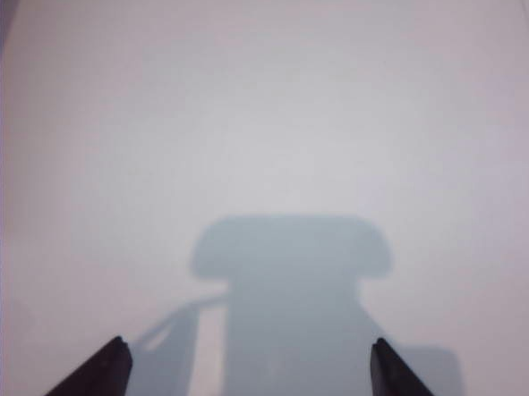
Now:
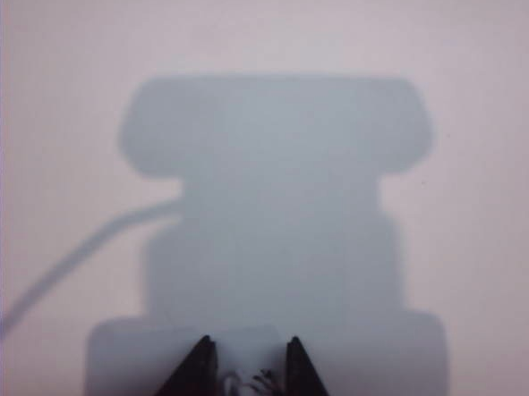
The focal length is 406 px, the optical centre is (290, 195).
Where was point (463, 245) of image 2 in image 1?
out of view
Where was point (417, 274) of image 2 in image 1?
out of view
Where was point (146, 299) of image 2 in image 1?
out of view
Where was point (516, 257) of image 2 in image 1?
out of view
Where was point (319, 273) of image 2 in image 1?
out of view
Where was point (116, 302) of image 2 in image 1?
out of view
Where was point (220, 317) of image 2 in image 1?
out of view
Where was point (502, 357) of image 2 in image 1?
out of view
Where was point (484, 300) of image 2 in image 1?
out of view
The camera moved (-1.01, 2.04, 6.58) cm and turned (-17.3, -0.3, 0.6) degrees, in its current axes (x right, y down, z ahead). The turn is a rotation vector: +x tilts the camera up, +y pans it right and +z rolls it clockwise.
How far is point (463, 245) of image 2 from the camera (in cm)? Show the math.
Match in image 1: out of view, so can't triangulate
Estimated depth ~ 11.6 cm
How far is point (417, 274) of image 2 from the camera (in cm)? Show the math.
Match in image 1: out of view, so can't triangulate
Estimated depth ~ 11.4 cm
